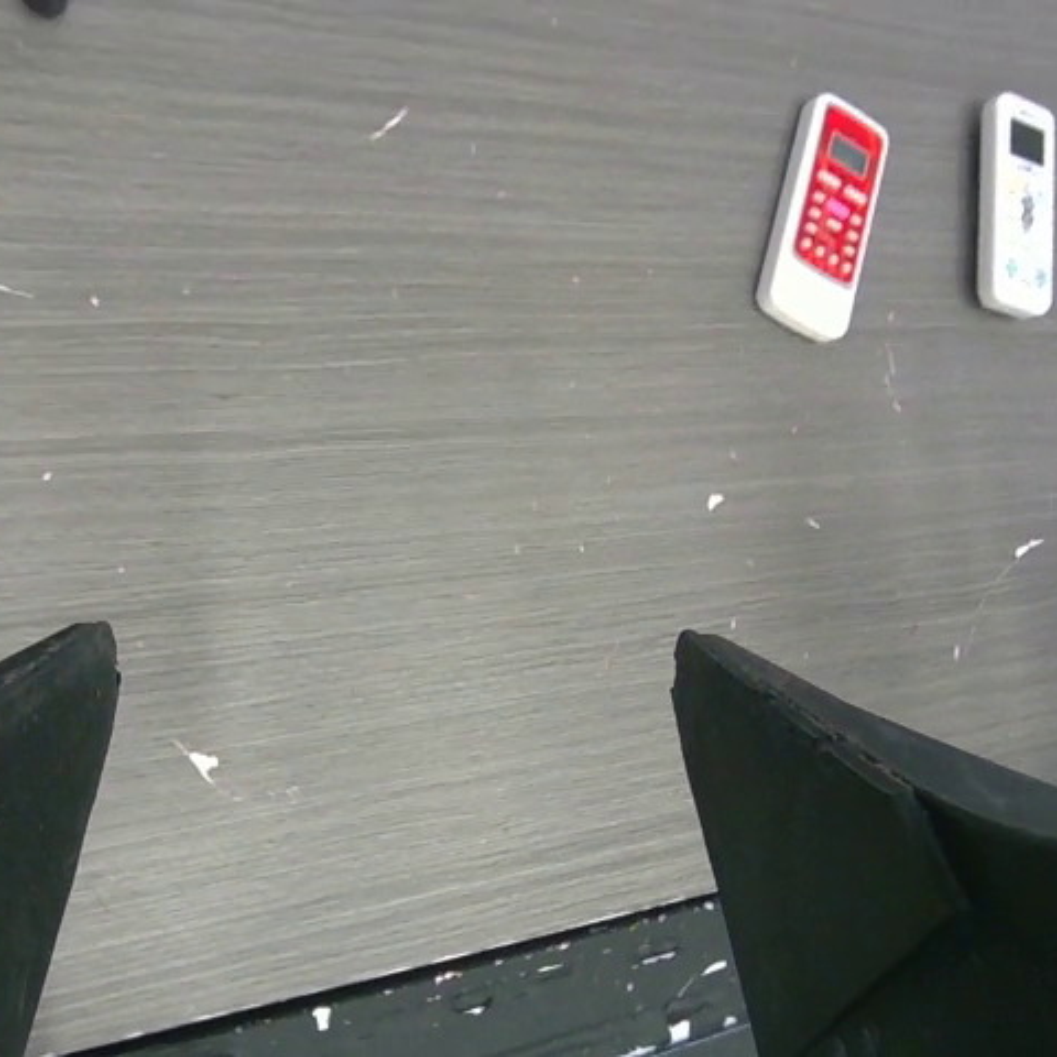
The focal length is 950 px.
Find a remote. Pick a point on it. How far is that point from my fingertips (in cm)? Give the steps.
Where the fingertips would meet: pixel (389, 648), depth ~ 14.9 cm
Remote: pixel (1016, 122), depth ~ 56.4 cm
Forward = object depth - fingertip depth = 56.4 - 14.9 = 41.5 cm
Right of the fingertips ~ 36.7 cm
Down from the fingertips ~ -26.4 cm
Straight-line distance = sqrt(forward**2 + right**2 + down**2) = sqrt(41.5**2 + 36.7**2 + (-26.4)**2) = 61.4 cm
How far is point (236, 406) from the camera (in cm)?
39.8
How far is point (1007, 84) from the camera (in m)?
0.598
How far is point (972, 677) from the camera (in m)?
0.540
